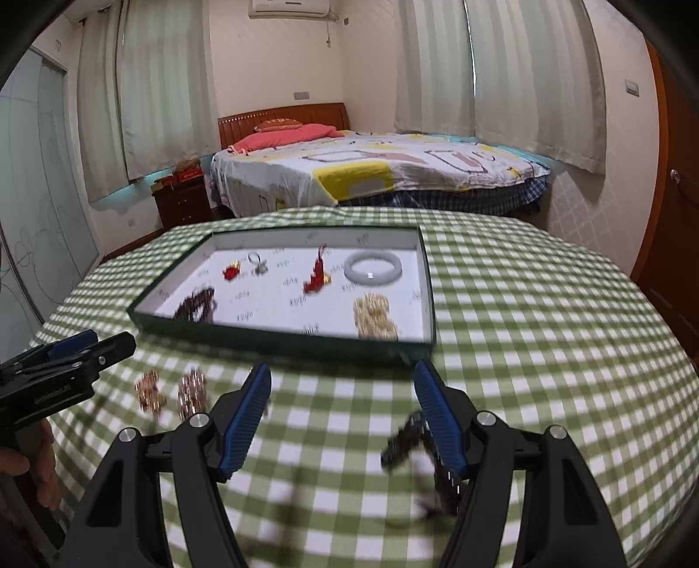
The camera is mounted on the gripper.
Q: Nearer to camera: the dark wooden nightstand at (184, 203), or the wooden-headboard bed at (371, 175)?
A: The wooden-headboard bed, by the look of it.
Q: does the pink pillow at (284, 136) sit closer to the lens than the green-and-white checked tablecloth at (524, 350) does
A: no
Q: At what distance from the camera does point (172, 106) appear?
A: It's roughly 1.51 m from the lens.
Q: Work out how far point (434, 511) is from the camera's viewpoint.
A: Maybe 0.11 m.
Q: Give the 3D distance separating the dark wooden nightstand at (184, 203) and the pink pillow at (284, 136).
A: approx 0.99 m
